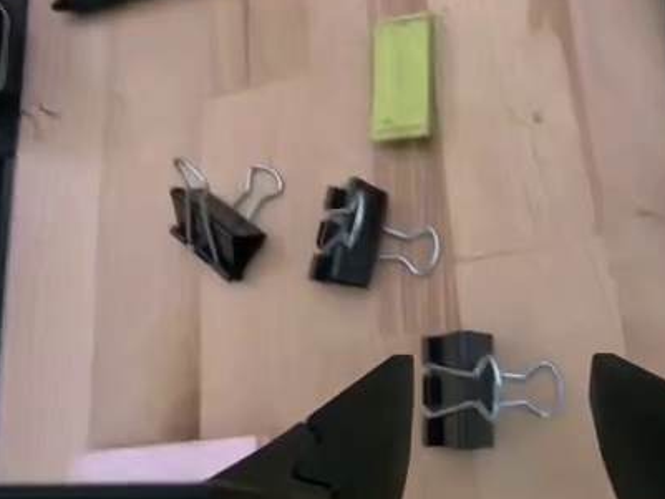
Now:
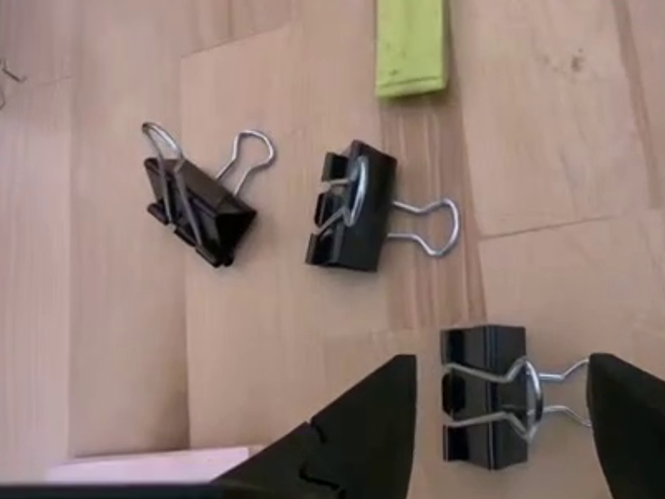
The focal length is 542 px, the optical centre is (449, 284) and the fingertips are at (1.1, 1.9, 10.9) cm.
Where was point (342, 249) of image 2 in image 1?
[341, 268]
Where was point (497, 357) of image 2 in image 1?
[468, 358]
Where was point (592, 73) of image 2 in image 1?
[550, 125]
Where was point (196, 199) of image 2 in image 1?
[216, 224]
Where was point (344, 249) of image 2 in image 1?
[343, 268]
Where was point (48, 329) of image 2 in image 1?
[73, 336]
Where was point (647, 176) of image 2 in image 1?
[593, 211]
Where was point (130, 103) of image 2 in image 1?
[155, 139]
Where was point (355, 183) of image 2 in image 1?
[354, 212]
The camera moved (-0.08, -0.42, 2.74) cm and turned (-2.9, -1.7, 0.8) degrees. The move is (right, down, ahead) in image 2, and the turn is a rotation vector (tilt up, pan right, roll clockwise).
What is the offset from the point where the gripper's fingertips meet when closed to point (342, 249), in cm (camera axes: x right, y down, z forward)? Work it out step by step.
In image 1: (341, 268)
Lens distortion: small
Without the rotation = (341, 268) rotated by (2.9, 1.7, -0.8) degrees = (357, 242)
Parallax in x = 357 − 342 = 15 px
Pixels from centre = 357 − 449 = -92 px
Depth = (focal length × move right − pixels from centre × move ahead) / parallax = (542 × (-0.08) − (-92) × 2.74) / 15 = (-43.36 − (-252.08)) / 15 = 208.72 / 15 = 13.9 cm
Right of the camera = (x − centre x) × depth / focal length = (342 − 449) × 13.9 / 542 = -2.7 cm
Down from the camera = (y − centre y) × depth / focal length = (249 − 284) × 13.9 / 542 = -0.9 cm
From the fingertips = (right, down, depth) − fingertips = (-2.7, -0.9, 13.9) − (1.1, 1.9, 10.9) = (-3.8, -2.8, 3.0) cm
Between the fingers? no
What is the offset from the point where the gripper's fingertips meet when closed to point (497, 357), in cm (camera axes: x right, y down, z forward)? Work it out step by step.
In image 1: (468, 358)
Lens distortion: small
Without the rotation = (468, 358) rotated by (2.9, 1.7, -0.8) degrees = (485, 330)
Parallax in y = 330 − 357 = -27 px
Pixels from centre = 330 − 284 = 46 px
Depth = (focal length × move down − pixels from centre × move ahead) / parallax = (542 × (-0.42) − 46 × 2.74) / (-27) = (-227.64 − 126.04) / (-27) = -353.68 / (-27) = 13.1 cm
Right of the camera = (x − centre x) × depth / focal length = (497 − 449) × 13.1 / 542 = 1.2 cm
Down from the camera = (y − centre y) × depth / focal length = (357 − 284) × 13.1 / 542 = 1.8 cm
From the fingertips = (right, down, depth) − fingertips = (1.2, 1.8, 13.1) − (1.1, 1.9, 10.9) = (0.1, -0.1, 2.2) cm
Between the fingers? no
